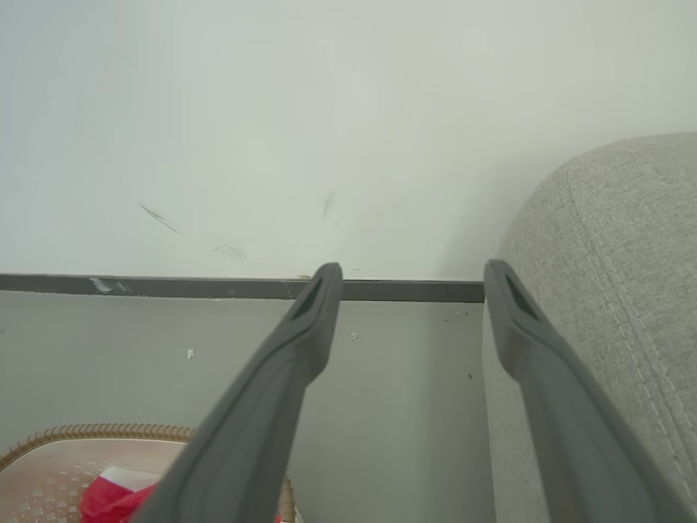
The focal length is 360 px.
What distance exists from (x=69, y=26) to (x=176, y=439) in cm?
39.9

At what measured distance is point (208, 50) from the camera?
34.9 cm

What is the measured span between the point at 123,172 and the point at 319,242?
0.851ft

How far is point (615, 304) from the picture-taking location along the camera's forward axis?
136 mm

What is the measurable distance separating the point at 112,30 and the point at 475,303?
53.3 cm

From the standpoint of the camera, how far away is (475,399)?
0.426m

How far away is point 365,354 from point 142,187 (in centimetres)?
36.7

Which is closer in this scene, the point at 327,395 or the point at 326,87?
the point at 326,87

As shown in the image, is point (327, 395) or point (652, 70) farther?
point (327, 395)

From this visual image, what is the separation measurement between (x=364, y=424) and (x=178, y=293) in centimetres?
39.5

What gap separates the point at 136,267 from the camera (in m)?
0.625

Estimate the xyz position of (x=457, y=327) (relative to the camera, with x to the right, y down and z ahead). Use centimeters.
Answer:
(15.9, 9.6, 50.4)

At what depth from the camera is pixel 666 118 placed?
0.961ft

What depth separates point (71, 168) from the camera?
0.493 metres

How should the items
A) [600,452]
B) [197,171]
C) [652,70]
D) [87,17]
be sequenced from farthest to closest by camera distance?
1. [197,171]
2. [87,17]
3. [652,70]
4. [600,452]

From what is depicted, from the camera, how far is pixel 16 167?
20.22 inches

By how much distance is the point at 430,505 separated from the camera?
359 mm

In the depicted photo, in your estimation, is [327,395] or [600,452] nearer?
[600,452]

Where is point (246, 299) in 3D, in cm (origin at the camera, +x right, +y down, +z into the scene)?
(-16.5, 6.3, 61.4)

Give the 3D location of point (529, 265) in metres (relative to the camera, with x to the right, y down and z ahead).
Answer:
(0.109, 0.002, 0.204)

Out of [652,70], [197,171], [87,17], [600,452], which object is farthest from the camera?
[197,171]

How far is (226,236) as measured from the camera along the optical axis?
20.83 inches

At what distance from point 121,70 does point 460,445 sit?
539 mm
